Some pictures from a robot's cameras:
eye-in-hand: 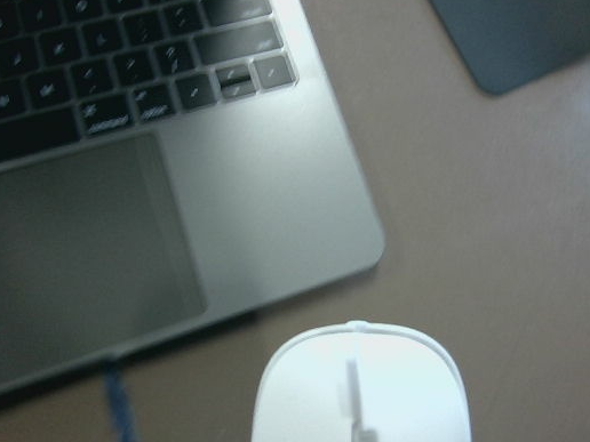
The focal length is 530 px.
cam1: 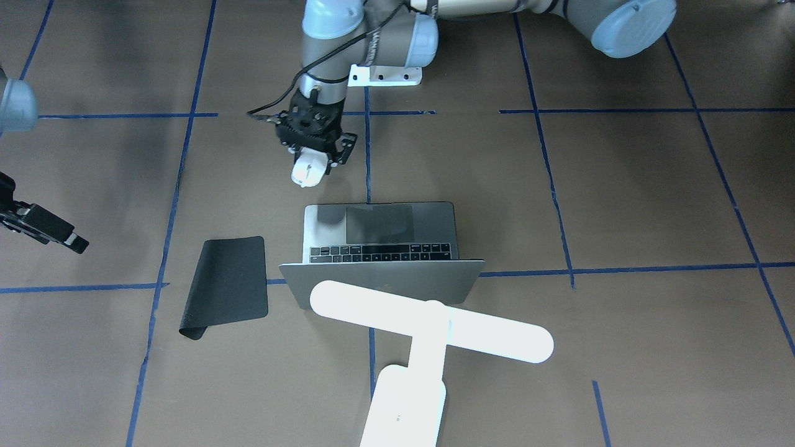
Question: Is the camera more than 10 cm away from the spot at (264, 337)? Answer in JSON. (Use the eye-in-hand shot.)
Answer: {"answer": true}

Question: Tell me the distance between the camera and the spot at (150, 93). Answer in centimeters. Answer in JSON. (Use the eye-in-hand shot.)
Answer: {"answer_cm": 25.4}

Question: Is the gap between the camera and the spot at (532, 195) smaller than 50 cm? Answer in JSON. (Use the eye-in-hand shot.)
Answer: {"answer": true}

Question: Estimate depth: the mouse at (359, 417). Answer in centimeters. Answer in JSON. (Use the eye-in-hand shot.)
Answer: {"answer_cm": 13.7}

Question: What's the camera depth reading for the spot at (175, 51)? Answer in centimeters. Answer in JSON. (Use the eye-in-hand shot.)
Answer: {"answer_cm": 26.0}

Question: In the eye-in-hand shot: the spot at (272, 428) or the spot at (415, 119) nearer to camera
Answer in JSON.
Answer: {"answer": "spot at (272, 428)"}

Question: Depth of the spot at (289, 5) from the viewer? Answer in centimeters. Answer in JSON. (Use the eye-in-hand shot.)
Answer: {"answer_cm": 27.1}

